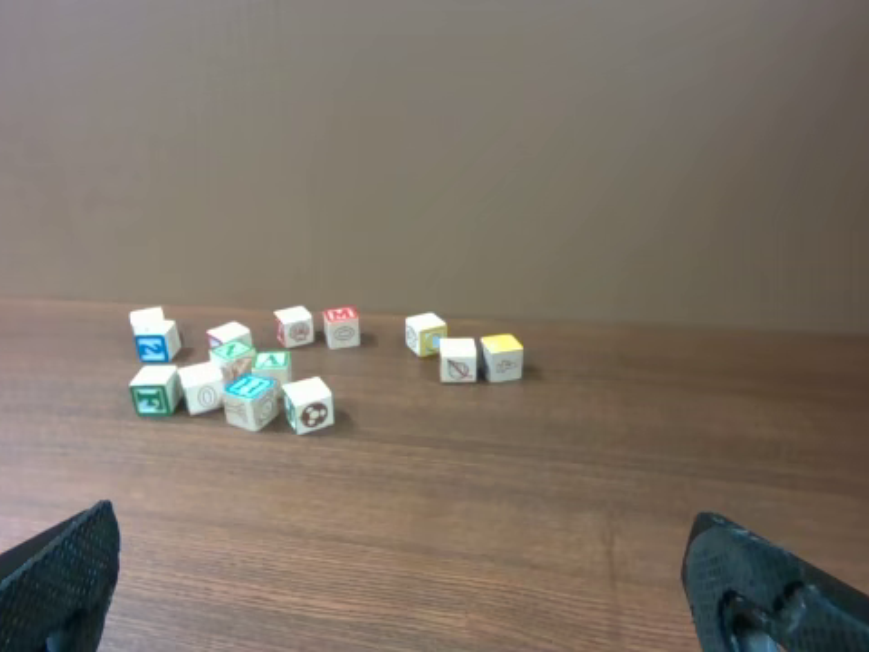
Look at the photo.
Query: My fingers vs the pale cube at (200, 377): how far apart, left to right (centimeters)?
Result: left by 16.3 cm
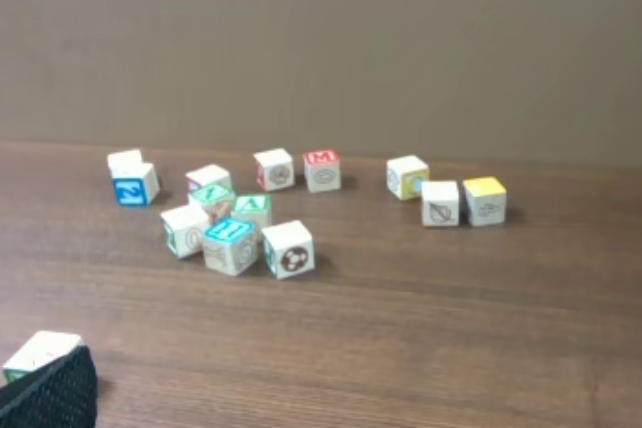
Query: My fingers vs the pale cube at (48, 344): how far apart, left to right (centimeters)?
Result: left by 19.5 cm
